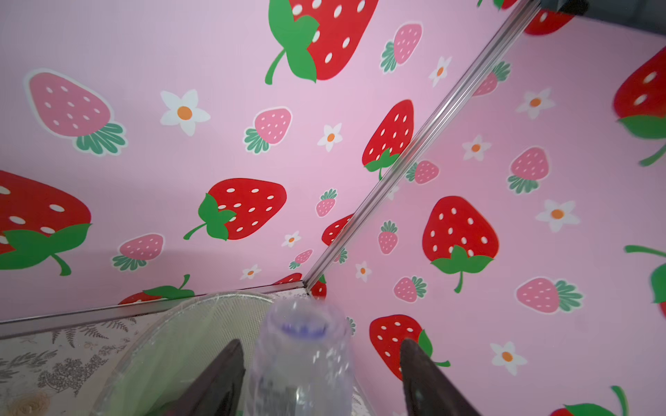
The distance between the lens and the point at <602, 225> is 43.8 cm.
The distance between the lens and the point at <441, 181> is 62.9 cm.
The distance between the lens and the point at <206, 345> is 29.4 cm.
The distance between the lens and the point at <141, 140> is 30.7 cm.
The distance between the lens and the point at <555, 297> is 47.1 cm.
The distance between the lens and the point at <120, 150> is 30.2 cm.
